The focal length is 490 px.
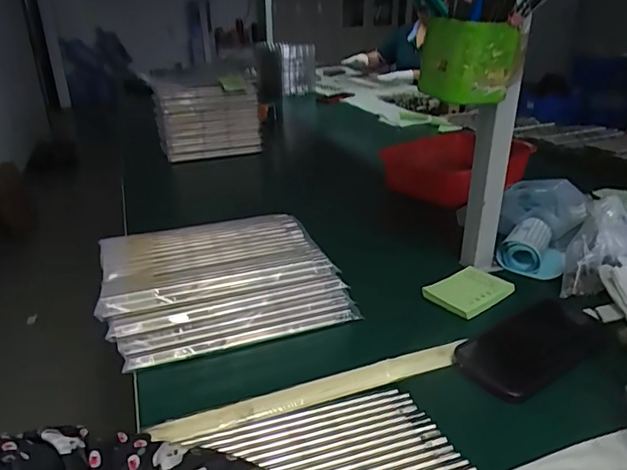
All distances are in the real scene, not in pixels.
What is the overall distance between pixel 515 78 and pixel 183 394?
51.6cm

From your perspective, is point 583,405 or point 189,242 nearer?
point 583,405

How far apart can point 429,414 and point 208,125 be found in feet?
3.402

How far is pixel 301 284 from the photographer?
55.6 centimetres

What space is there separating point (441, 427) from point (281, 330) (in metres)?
0.201

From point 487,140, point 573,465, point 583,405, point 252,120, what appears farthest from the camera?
point 252,120

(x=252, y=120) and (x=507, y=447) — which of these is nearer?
(x=507, y=447)

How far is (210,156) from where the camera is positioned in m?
1.330

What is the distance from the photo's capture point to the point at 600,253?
611mm

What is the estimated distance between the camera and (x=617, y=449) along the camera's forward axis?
39.7 centimetres

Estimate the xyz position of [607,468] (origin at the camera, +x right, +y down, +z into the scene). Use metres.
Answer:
(0.225, 0.179, 0.380)

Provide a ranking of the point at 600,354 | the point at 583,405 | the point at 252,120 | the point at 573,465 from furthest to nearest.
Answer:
the point at 252,120, the point at 600,354, the point at 583,405, the point at 573,465

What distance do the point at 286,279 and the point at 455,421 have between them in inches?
8.95

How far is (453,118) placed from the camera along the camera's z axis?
1650mm

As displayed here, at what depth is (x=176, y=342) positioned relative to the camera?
514 millimetres

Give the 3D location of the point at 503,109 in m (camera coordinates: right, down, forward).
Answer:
(0.221, -0.146, 0.574)

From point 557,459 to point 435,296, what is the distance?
9.34 inches

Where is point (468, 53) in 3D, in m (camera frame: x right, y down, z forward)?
(0.159, -0.186, 0.507)

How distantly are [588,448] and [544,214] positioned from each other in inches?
15.90

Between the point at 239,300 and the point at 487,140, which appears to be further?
the point at 487,140

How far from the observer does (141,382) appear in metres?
0.517

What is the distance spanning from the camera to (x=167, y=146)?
4.200ft

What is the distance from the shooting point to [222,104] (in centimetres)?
127.8
